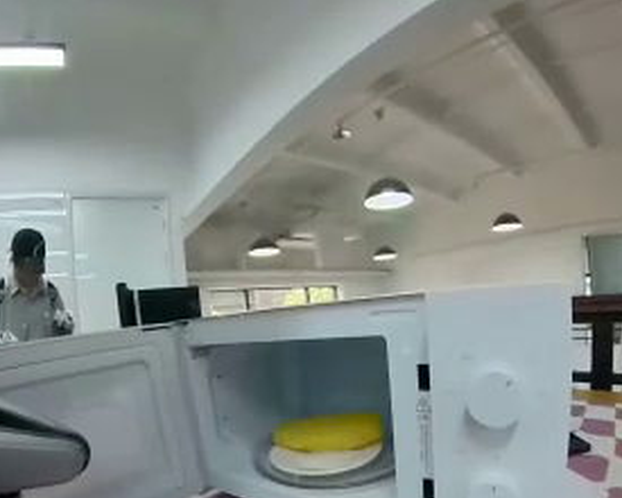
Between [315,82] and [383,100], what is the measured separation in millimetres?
1785

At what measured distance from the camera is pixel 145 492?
34.1 centimetres

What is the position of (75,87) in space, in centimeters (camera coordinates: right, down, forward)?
(-209.1, -156.2, 284.7)

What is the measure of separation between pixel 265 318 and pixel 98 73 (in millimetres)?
3413

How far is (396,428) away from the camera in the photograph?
25.6 centimetres

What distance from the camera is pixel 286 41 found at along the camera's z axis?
198.0 centimetres

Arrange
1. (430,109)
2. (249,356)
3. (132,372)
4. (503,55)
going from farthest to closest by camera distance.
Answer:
(430,109), (503,55), (249,356), (132,372)

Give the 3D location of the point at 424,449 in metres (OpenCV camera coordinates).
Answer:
(0.094, 0.163, 0.239)

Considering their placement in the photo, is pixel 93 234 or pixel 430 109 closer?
pixel 93 234

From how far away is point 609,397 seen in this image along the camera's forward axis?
579 millimetres

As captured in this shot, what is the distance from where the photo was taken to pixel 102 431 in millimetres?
336

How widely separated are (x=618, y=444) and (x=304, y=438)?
0.512 meters

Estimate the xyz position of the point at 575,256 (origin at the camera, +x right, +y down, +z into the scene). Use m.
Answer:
(3.538, -0.094, 3.930)

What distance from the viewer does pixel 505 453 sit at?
177mm

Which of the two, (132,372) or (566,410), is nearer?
(566,410)

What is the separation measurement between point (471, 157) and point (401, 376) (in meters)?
4.757

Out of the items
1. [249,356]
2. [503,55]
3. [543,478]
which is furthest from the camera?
[503,55]

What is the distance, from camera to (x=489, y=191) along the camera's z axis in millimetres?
4886

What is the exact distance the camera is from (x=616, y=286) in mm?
3543

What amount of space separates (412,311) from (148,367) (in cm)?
32.8

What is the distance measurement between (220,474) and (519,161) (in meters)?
5.264

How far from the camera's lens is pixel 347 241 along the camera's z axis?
596.3 cm

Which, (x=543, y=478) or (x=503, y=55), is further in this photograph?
(x=503, y=55)
